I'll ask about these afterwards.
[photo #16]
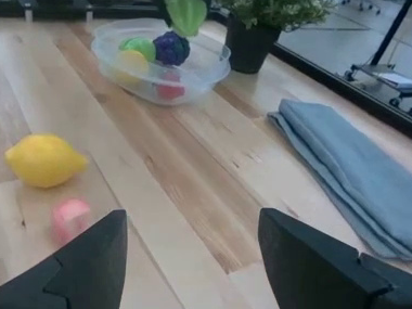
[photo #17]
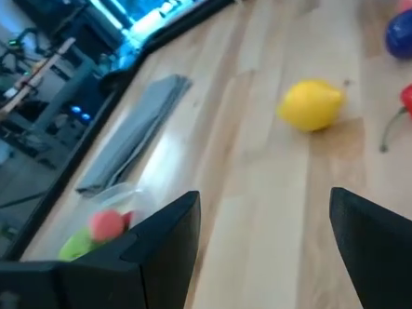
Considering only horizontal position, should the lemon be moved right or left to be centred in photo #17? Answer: left
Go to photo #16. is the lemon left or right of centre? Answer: left
